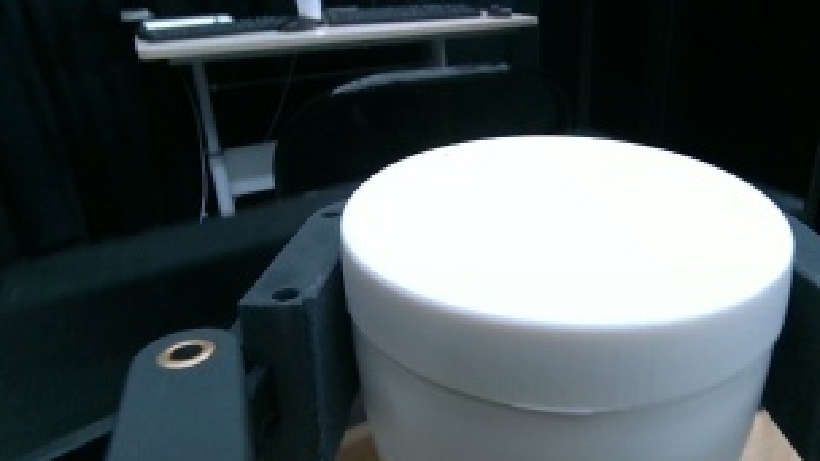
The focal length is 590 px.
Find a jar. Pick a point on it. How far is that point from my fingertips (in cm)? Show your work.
Where the fingertips would meet: at (535, 244), depth ≈ 11.4 cm
Jar: at (562, 314), depth ≈ 5.7 cm
Ahead = object depth − fingertip depth = 5.7 − 11.4 = -5.7 cm
Right of the fingertips ≈ -0.2 cm
Down from the fingertips ≈ 0.3 cm
Total distance = √(ahead² + right² + down²) = √((-5.7)² + (-0.2)² + 0.3²) = 5.7 cm
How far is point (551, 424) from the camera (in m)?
0.06
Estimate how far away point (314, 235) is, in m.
0.09
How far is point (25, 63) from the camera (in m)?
1.60
